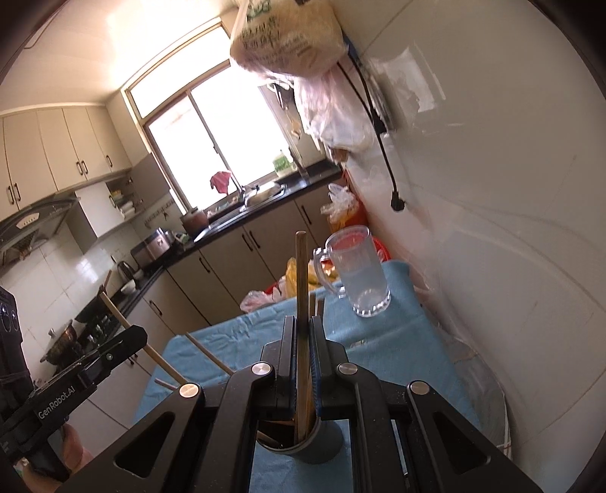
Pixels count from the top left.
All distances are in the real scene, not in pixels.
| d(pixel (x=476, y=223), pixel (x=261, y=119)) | 189 centimetres |
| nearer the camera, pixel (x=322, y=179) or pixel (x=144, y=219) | pixel (x=322, y=179) |
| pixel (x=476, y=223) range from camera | 27 centimetres |
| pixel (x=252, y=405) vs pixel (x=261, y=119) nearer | pixel (x=252, y=405) |
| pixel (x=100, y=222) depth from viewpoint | 128 centimetres |
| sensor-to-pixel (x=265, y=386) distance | 7 centimetres |
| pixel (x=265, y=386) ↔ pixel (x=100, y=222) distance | 196 centimetres |
